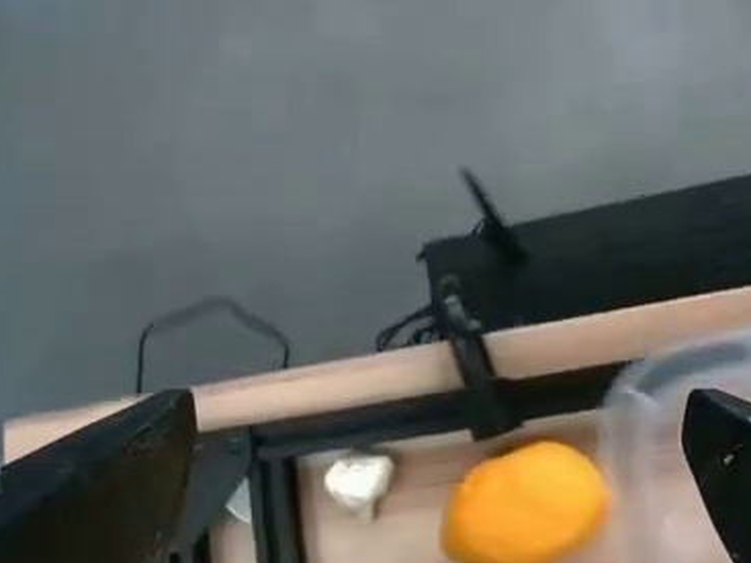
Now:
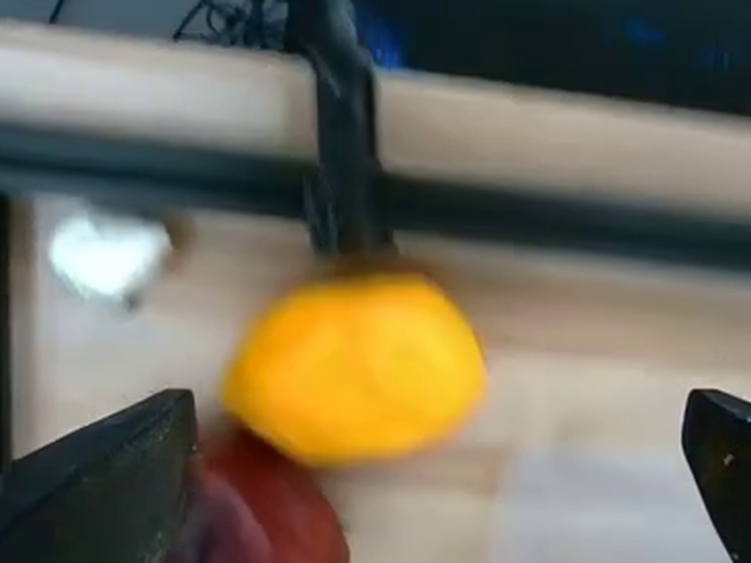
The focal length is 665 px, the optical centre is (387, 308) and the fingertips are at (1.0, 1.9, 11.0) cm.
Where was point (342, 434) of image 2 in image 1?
[522, 540]
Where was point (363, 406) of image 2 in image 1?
[530, 519]
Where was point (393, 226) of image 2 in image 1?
[518, 411]
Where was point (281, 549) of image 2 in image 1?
out of view
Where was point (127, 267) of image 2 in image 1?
[370, 481]
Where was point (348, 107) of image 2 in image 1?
[469, 352]
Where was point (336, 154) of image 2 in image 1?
[469, 377]
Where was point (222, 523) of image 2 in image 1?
out of view
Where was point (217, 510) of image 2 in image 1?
out of view
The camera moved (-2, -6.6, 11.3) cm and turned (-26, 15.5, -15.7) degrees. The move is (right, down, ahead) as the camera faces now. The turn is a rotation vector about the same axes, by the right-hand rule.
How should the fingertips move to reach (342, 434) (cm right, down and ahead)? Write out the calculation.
In image 1: (522, 540)
Lens distortion: small
Corrected for the turn = (522, 540) rotated by (26, -15.5, 15.7) degrees = (314, 232)
Disparity in y = 232 - 434 = -202 px
Pixels from centre = 232 - 308 = -76 px
Depth = (focal length * move down - pixels from centre * move ahead) / disparity = (665 * (-6.6) - (-76) * 11.3) / (-202) = (-4389 - (-858.8)) / (-202) = -3530.2 / (-202) = 17.5 cm
Right of the camera = (x - centre x) * depth / focal length = (342 - 387) * 17.5 / 665 = -1.2 cm
Down from the camera = (y - centre y) * depth / focal length = (434 - 308) * 17.5 / 665 = 3.3 cm
Offset = (right, down, depth) - fingertips = (-1.2, 3.3, 17.5) - (1.0, 1.9, 11.0) = (-2.2, 1.4, 6.5) cm
Would the fingertips close on that exact spot? no
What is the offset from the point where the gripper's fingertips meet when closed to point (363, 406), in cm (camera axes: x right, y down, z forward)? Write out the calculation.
In image 1: (530, 519)
Lens distortion: small
Corrected for the turn = (530, 519) rotated by (26, -15.5, 15.7) degrees = (327, 216)
Disparity in y = 216 - 406 = -190 px
Pixels from centre = 216 - 308 = -92 px
Depth = (focal length * move down - pixels from centre * move ahead) / disparity = (665 * (-6.6) - (-92) * 11.3) / (-190) = (-4389 - (-1039.6)) / (-190) = -3349.4 / (-190) = 17.6 cm
Right of the camera = (x - centre x) * depth / focal length = (363 - 387) * 17.6 / 665 = -0.6 cm
Down from the camera = (y - centre y) * depth / focal length = (406 - 308) * 17.6 / 665 = 2.6 cm
Offset = (right, down, depth) - fingertips = (-0.6, 2.6, 17.6) - (1.0, 1.9, 11.0) = (-1.6, 0.7, 6.6) cm
Would the fingertips close on that exact spot? no
